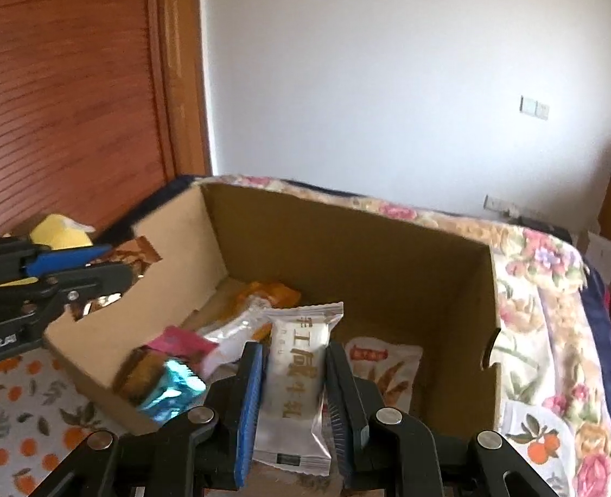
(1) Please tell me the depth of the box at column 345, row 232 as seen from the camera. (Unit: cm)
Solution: Looks like 31.1 centimeters.
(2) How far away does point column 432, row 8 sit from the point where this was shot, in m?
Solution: Around 1.283 meters.
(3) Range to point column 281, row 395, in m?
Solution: The camera is 0.106 meters from point column 281, row 395.
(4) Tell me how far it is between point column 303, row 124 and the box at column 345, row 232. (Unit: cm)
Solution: They're about 175.1 centimeters apart.
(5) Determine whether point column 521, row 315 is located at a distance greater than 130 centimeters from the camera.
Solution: no
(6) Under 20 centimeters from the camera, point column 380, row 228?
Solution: no
